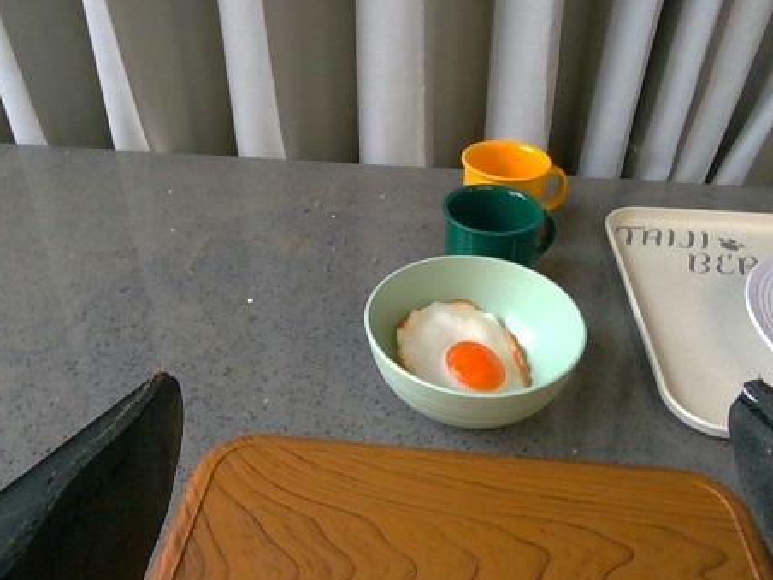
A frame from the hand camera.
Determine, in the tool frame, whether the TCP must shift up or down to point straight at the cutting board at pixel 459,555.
Down.
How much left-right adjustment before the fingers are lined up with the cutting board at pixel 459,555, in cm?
Right 2.5 centimetres.
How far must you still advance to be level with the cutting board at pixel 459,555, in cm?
Around 12.8 centimetres.
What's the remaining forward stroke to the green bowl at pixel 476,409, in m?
Around 0.192 metres.
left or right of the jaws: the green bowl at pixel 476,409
Right.
